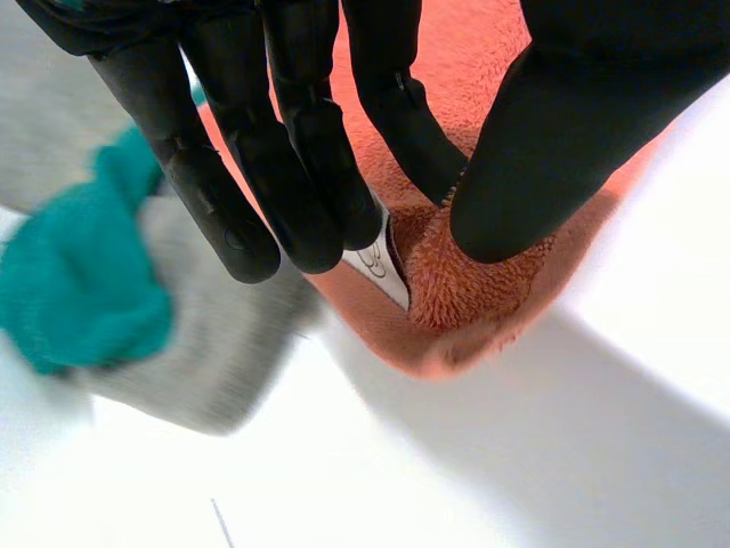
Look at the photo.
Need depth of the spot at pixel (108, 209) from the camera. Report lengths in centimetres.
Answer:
35.4
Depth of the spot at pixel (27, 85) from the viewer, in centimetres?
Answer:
53.9
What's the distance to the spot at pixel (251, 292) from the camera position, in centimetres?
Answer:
25.9
